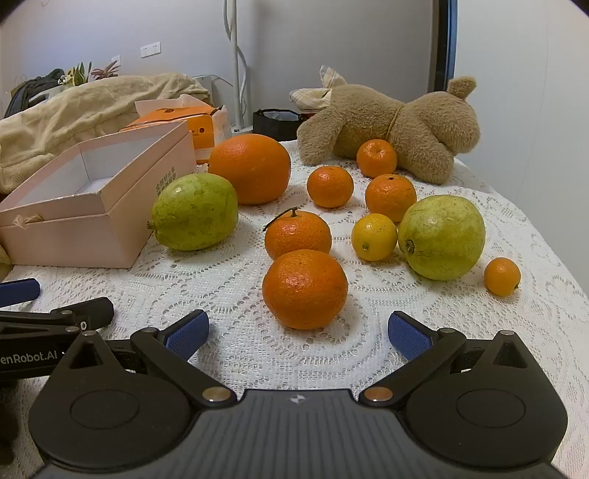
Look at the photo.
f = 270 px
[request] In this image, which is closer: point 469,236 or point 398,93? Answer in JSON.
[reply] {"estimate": "point 469,236"}
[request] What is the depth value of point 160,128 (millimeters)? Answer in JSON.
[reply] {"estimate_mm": 294}
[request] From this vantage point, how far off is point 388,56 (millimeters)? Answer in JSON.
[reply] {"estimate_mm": 1383}
